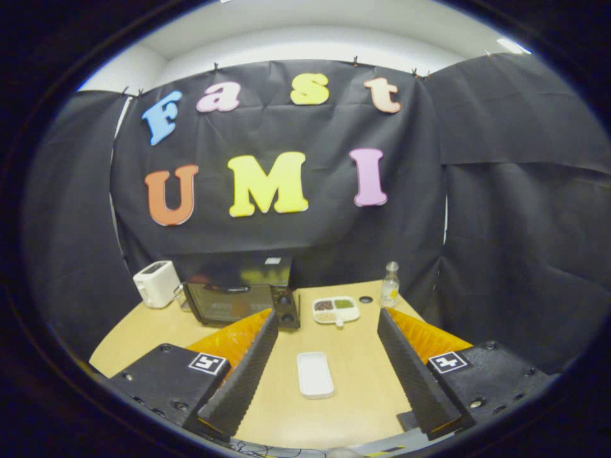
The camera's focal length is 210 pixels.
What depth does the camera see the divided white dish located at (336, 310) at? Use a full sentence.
The distance from the camera to the divided white dish located at (336, 310) comes out to 0.661 m.
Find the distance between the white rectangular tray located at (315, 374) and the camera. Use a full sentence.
Along the camera's viewing axis, the white rectangular tray located at (315, 374) is 0.366 m out.
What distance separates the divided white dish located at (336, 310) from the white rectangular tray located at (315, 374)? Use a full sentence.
The 3D distance between the divided white dish located at (336, 310) and the white rectangular tray located at (315, 374) comes to 0.318 m.
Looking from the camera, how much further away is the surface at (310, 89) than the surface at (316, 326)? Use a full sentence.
Behind the surface at (316, 326), at a greater camera distance, sits the surface at (310, 89), by 0.198 m.
